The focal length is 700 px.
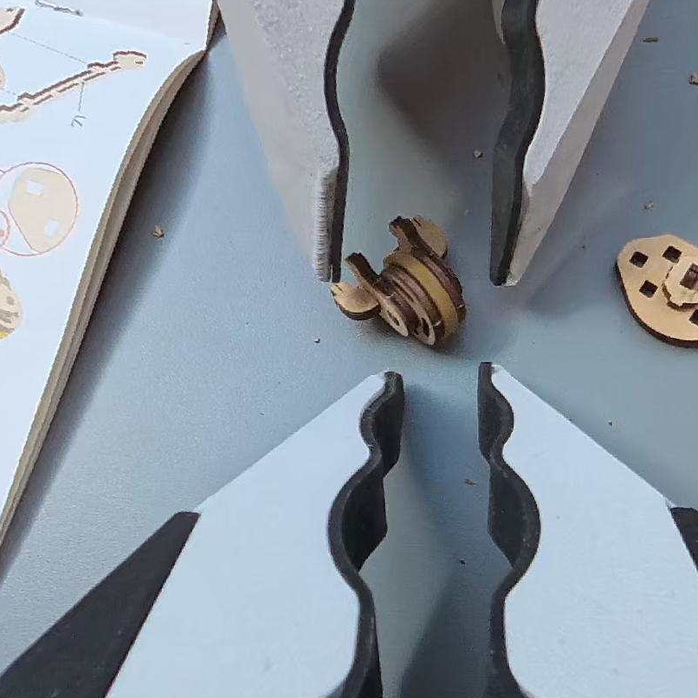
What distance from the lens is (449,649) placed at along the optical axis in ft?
0.457

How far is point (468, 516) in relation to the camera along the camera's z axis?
147 millimetres

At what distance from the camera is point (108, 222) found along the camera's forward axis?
0.583 feet

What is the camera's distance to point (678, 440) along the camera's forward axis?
14.3 centimetres

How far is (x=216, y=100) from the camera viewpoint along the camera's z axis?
191 mm
